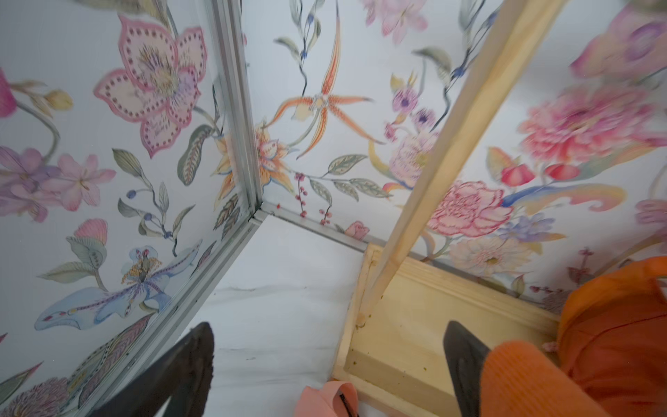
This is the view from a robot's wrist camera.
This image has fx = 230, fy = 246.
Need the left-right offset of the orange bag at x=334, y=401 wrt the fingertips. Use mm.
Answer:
Right 5mm.
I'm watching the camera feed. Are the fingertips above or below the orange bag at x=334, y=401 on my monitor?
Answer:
Above.
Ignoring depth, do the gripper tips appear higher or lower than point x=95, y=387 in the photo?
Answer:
Higher.
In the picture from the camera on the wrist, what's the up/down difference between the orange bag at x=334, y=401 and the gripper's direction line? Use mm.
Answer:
Down 231mm.
